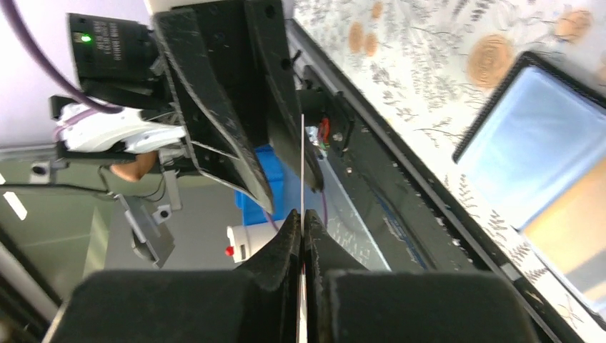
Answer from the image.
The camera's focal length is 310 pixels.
Given 20in, is pixel [111, 72] nearer the camera than that? Answer yes or no. Yes
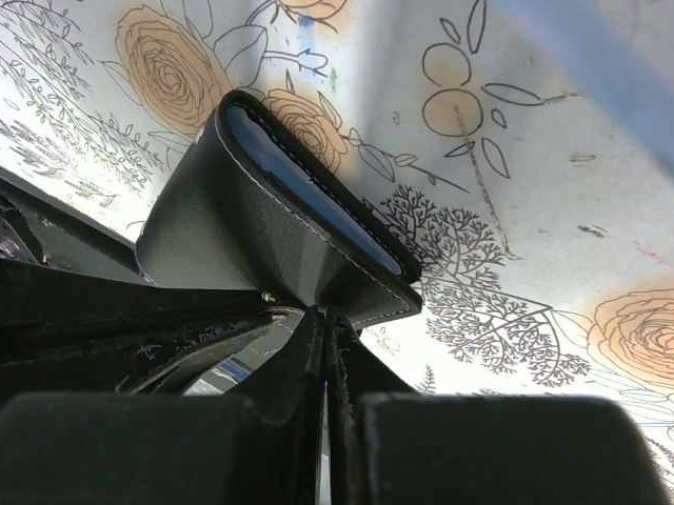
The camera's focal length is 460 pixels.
Given 20in, is pixel [231, 282] nearer the camera than that? Answer yes or no. Yes
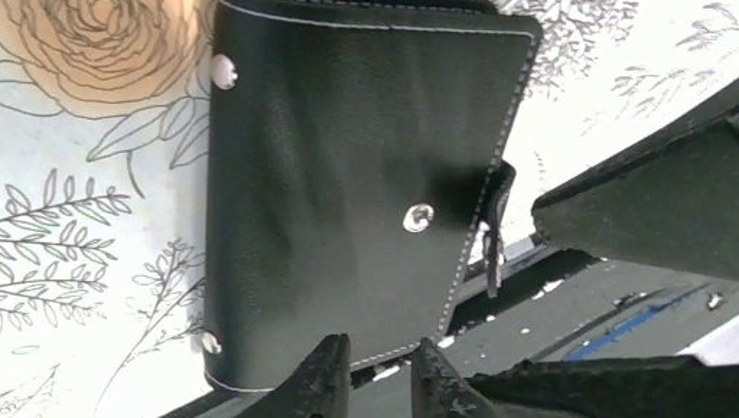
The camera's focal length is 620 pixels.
Given 10in, is pixel [303, 144] nearer the camera than that? Answer yes or no. Yes
